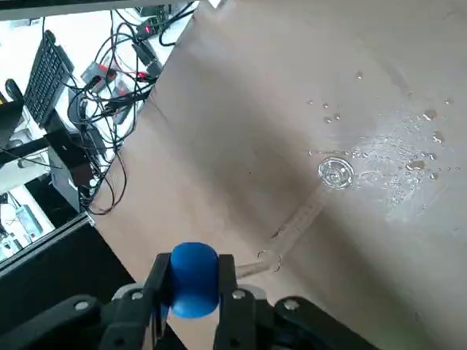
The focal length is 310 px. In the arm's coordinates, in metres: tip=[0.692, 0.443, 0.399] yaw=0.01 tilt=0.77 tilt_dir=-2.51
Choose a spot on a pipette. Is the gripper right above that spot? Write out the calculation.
Pipette: pixel (194, 294)
Going straight down, the gripper lands at: (384, 84)
Error right in the picture ~ 0.015 m (measured parallel to the ground, though from here the point appears left of the landing spot)
Error up in the picture ~ 0.012 m (measured parallel to the ground, though from here the point appears below the landing spot)
Picture right, in the arm's axes = (cos(yaw), sin(yaw)) = (cos(0.01), sin(0.01)) = (1.000, 0.010)
Picture up, in the arm's axes = (-sin(yaw), cos(yaw)) = (-0.010, 1.000)
Move = error right * picture right + error up * picture up = 0.015 * (1.000, 0.010) + 0.012 * (-0.010, 1.000) = (0.015, 0.012) m
Target = tip + move = (0.692, 0.443) + (0.015, 0.012) = (0.707, 0.455) m
Distance to move = sqrt(0.015**2 + 0.012**2) = 0.019 m
Lined up (within 0.02 m)? 0.019 < 0.02, so yes
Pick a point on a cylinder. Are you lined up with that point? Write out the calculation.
Cylinder: pixel (335, 173)
Going straight down, the gripper lands at: (384, 84)
Error right in the picture ~ -0.039 m
Error up in the picture ~ -0.163 m
Picture right, in the arm's axes = (cos(yaw), sin(yaw)) = (cos(0.01), sin(0.01)) = (1.000, 0.010)
Picture up, in the arm's axes = (-sin(yaw), cos(yaw)) = (-0.010, 1.000)
Move = error right * picture right + error up * picture up = -0.039 * (1.000, 0.010) + (-0.163) * (-0.010, 1.000) = (-0.037, -0.163) m
Target = tip + move = (0.692, 0.443) + (-0.037, -0.163) = (0.655, 0.280) m
Distance to move = sqrt((-0.037)**2 + (-0.163)**2) = 0.167 m
Lined up (within 0.02 m)? 0.167 >= 0.02, so no
